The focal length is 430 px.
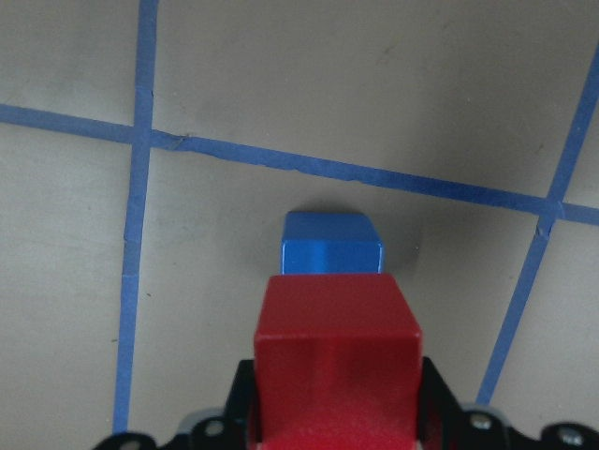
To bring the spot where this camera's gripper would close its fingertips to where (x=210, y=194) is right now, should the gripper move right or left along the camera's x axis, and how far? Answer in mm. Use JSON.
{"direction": "left", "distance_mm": 66}

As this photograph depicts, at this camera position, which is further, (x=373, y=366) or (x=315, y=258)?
(x=315, y=258)

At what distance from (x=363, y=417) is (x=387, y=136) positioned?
15.7 centimetres

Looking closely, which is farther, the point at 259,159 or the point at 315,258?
the point at 259,159

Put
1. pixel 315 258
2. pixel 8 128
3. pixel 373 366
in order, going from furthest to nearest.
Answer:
pixel 8 128
pixel 315 258
pixel 373 366

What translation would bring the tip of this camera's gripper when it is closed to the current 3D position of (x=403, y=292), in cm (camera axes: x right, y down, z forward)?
(5.0, -1.7, 10.9)

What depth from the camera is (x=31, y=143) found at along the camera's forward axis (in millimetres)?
242

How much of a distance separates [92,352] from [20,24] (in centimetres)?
19.6

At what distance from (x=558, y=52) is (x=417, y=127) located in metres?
0.08

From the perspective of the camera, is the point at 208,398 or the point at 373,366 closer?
the point at 373,366

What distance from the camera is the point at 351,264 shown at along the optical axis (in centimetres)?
21.0

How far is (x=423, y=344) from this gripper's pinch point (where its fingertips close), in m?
0.14

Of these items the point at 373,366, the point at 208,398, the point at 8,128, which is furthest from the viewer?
the point at 208,398

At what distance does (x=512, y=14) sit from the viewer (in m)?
0.22

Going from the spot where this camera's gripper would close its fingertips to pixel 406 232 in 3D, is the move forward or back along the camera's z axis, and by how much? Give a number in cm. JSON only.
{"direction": "forward", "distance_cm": 9.8}

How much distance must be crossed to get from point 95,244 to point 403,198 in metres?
0.18

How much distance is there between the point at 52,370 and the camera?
28.4 cm

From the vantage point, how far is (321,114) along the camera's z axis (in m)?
0.24

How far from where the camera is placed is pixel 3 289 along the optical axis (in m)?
0.27

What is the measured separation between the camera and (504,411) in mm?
295

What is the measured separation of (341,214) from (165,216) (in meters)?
0.10

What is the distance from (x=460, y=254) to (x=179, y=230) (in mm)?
170

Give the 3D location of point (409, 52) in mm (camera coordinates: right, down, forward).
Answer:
(55, -90, 229)

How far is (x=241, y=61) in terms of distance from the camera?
230 millimetres

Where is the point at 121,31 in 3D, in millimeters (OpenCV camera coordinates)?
(-96, -100, 226)

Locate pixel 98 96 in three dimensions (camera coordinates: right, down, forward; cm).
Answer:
(-11.2, -6.8, 23.5)

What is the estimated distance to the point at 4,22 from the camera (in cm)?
22.4
